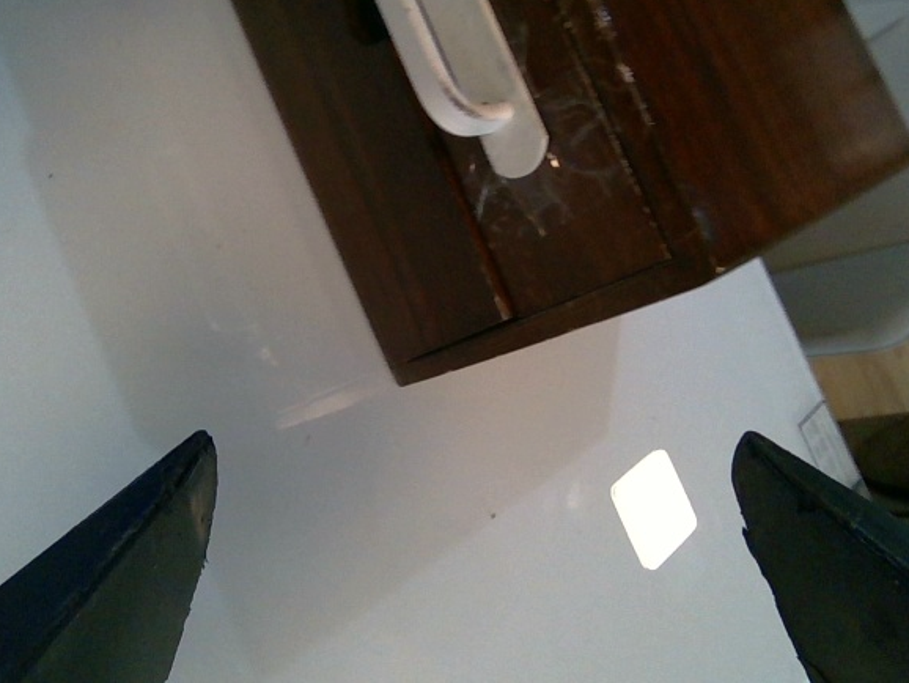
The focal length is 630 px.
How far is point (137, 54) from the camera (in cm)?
34.6
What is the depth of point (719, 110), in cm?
23.5
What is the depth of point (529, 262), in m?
0.262
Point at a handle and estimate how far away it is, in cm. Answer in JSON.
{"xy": [463, 73], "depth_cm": 24.7}
